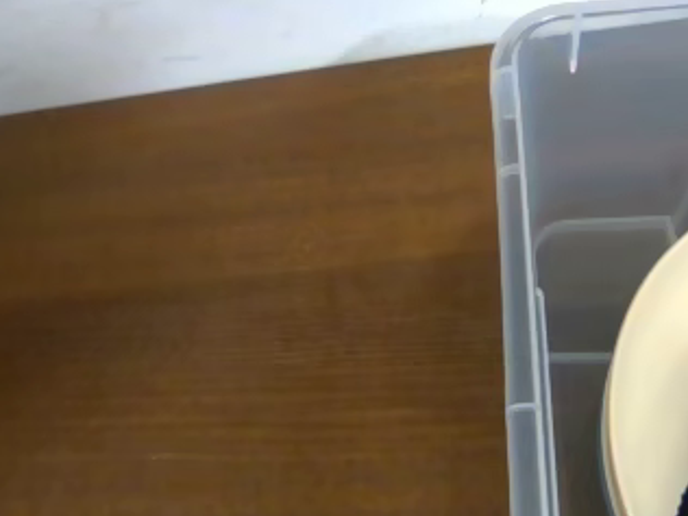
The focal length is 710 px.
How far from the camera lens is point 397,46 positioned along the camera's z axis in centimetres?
45.2

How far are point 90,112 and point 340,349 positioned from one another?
262 millimetres

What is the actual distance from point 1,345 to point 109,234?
0.293ft

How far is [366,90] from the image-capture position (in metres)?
0.449

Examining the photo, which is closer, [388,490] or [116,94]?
[388,490]

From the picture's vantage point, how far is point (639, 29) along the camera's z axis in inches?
10.20

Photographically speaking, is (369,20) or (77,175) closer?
(369,20)

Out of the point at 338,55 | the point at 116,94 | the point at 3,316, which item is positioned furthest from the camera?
the point at 116,94

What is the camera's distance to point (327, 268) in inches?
15.34

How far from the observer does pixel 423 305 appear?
366 millimetres

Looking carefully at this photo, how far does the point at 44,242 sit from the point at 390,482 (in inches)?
10.39

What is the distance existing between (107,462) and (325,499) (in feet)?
0.383

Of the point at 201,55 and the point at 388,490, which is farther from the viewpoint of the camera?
the point at 201,55

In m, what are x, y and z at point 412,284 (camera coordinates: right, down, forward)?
(0.036, 0.014, 0.374)

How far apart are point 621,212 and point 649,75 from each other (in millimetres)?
92

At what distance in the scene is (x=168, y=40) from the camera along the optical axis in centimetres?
45.1

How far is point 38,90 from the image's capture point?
488mm

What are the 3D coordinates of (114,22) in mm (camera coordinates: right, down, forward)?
(-142, -145, 438)

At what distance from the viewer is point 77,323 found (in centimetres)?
40.5

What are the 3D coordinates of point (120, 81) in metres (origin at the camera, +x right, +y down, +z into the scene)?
(-0.151, -0.119, 0.481)

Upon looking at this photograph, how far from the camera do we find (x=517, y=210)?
229 millimetres

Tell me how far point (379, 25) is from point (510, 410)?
30.3 cm

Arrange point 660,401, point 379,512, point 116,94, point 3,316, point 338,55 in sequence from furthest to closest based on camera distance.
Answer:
point 116,94 > point 338,55 > point 3,316 > point 379,512 > point 660,401
